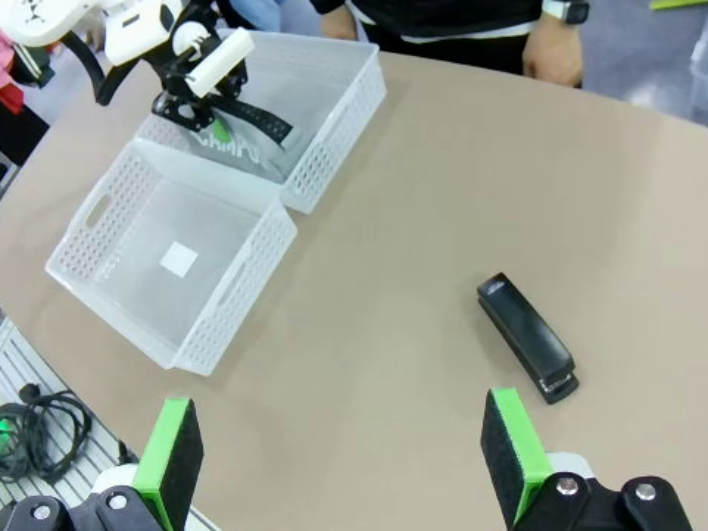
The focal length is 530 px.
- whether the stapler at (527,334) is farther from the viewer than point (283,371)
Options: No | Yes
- No
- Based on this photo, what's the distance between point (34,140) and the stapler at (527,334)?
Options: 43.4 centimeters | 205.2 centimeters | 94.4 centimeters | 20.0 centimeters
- 205.2 centimeters
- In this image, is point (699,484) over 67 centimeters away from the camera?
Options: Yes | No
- No
